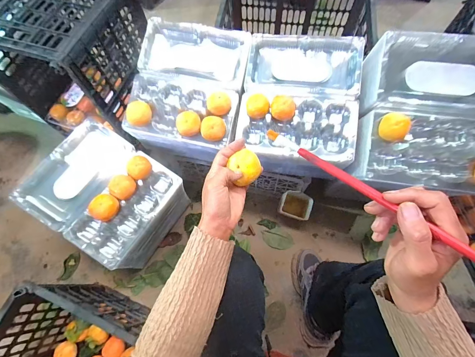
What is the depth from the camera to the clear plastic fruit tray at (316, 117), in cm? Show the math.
Opposite edges: (300, 35), (300, 175)
Actual size parallel to the image plane ~ 32.6 cm
Apparent size = 175 - 35 = 140 px
Focal length ~ 250 px
Distance = focal length * actual size / apparent size = 250 * 32.6 / 140 = 58.2 cm
